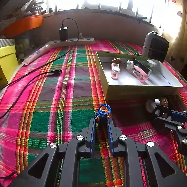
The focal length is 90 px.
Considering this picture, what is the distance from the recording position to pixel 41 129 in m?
0.12

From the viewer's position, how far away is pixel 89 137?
78 millimetres

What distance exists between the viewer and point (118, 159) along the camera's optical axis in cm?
9.0

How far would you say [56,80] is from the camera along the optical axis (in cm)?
19.3

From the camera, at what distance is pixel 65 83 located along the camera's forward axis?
183 millimetres

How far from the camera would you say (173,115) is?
0.10 meters

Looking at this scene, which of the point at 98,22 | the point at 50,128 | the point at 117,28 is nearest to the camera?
the point at 50,128

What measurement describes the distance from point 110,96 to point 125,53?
0.29 m

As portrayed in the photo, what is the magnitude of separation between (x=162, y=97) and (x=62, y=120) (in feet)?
0.63

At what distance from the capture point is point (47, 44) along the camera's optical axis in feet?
1.16

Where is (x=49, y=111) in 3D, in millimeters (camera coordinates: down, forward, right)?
(30, 138, -77)

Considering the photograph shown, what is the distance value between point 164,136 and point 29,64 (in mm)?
431

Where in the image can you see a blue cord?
(103,111)

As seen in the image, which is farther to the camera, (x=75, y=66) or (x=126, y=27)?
(x=126, y=27)

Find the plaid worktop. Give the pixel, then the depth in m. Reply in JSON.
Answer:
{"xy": [66, 92], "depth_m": 0.169}

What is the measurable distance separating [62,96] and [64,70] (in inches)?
3.50

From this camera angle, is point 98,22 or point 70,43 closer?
point 70,43

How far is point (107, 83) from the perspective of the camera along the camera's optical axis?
0.450ft

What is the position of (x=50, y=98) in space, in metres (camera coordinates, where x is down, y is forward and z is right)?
(0.008, 0.158, -0.082)
